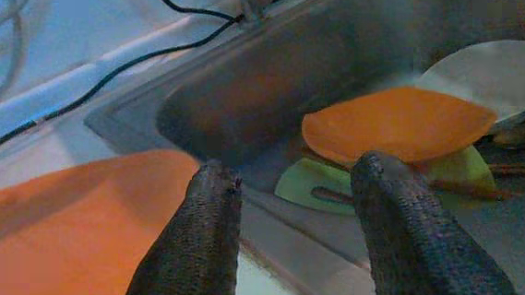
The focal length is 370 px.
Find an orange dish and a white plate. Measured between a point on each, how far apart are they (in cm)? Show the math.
Orange dish: pixel (414, 124), depth ≈ 46.2 cm
White plate: pixel (508, 76), depth ≈ 45.6 cm
Offset across the image ≈ 13.1 cm
Depth offset = 46.2 − 45.6 = 0.6 cm
Total distance = √(offset across the image² + depth offset²) = √(13.1² + 0.6²) = 13.1 cm
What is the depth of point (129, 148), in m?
0.299
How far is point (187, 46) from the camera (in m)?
0.482
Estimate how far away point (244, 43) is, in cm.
45.6
